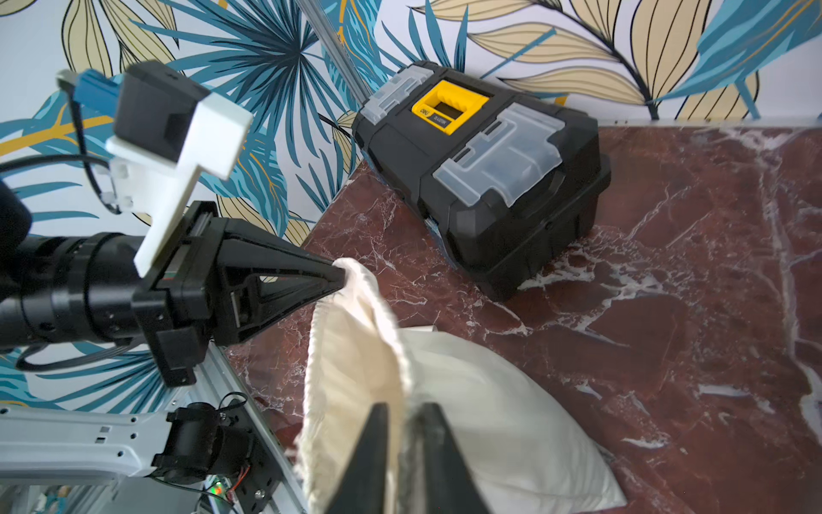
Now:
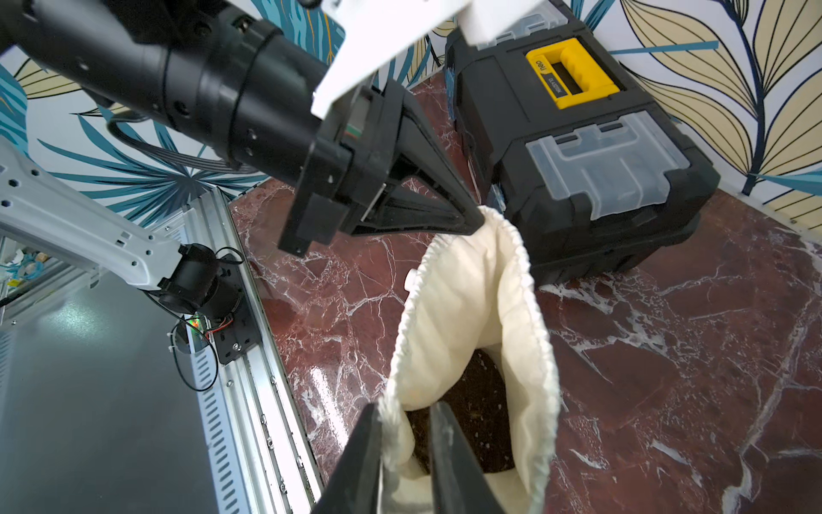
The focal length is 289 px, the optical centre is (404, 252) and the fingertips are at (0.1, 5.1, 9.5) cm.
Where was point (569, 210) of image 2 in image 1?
[486, 209]
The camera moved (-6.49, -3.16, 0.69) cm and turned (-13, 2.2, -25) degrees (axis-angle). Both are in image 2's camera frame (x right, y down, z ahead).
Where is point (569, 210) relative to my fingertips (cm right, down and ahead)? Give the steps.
Match in image 1: (486, 209)
Lens distortion: small
With the camera's turn undone = (486, 209) rotated by (13, -2.2, 25) degrees = (503, 180)
Parallax in x = 503 − 569 = -66 px
Pixels from centre = 503 − 404 = 99 px
Depth = (focal length × move right − pixels from centre × move ahead) ÷ parallax = (289 × (-6.49) − 99 × 0.69) ÷ (-66) = (-1875.61 − 68.31) ÷ (-66) = -1943.92 ÷ (-66) = 29.5 cm
Right of the camera ≈ 16.9 cm
Down from the camera ≈ -4.0 cm
Offset = (right, down, depth) − fingertips = (16.9, -4.0, 29.5) − (0.1, 5.1, 9.5) = (16.8, -9.1, 20.0) cm
Between the fingers? no
